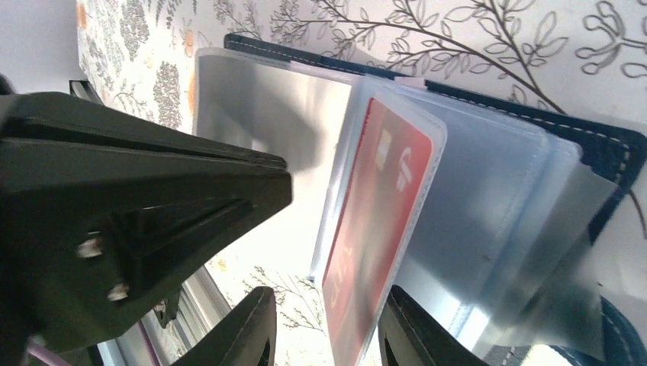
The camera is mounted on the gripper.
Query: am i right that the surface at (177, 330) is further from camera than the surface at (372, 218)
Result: yes
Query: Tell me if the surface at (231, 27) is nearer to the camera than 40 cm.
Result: yes
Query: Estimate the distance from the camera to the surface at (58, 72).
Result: 47.6 cm
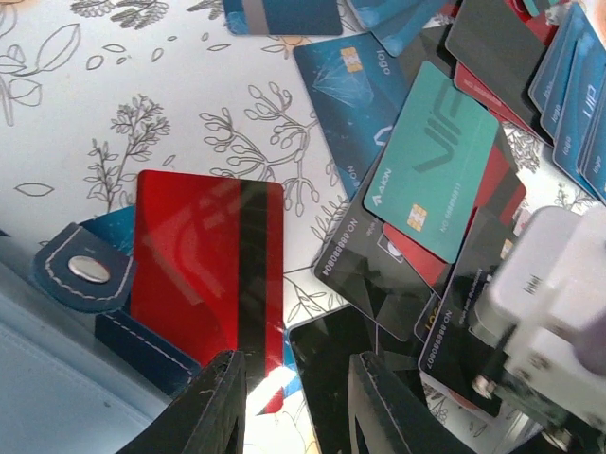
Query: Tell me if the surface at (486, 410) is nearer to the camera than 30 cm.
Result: yes
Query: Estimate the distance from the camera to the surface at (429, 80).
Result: 20.0 cm
